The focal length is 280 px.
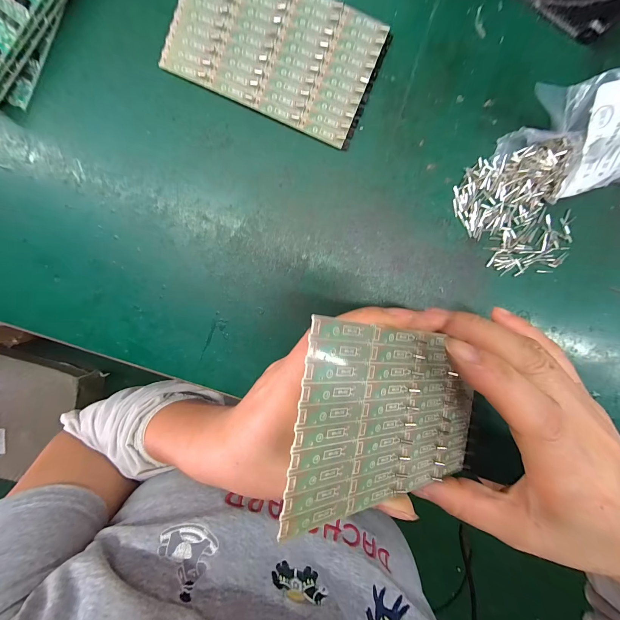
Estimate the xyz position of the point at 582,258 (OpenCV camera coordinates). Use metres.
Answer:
(0.200, -0.038, 0.204)

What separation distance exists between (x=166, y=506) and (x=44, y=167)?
24.8cm

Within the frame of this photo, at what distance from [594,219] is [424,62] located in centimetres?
16.3

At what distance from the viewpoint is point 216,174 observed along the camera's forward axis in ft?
0.621

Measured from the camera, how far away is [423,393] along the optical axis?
14.0cm

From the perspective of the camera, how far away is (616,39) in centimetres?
18.7

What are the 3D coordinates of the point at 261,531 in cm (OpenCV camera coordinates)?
(-3.5, 16.2, 20.4)

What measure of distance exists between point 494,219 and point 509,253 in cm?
2.7

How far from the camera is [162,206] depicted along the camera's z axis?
19.0 centimetres

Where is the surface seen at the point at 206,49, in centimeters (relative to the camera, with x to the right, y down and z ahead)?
(-6.6, -16.5, 17.7)

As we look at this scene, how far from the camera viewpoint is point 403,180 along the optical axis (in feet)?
0.639

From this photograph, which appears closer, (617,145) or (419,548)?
(617,145)

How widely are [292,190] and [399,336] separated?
0.127 metres

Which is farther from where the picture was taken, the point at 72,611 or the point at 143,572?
the point at 143,572

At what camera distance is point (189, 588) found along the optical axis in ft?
0.547

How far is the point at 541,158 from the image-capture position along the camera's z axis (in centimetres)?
18.5

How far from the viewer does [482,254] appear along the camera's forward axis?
0.660ft

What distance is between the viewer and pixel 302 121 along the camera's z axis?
0.183 m

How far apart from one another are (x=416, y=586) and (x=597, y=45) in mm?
426

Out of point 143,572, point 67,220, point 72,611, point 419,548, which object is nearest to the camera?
point 72,611

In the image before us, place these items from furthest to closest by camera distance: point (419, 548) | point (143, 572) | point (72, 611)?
point (419, 548) > point (143, 572) > point (72, 611)

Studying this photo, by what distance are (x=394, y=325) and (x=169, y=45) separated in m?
0.222

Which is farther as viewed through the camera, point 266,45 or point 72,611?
point 266,45
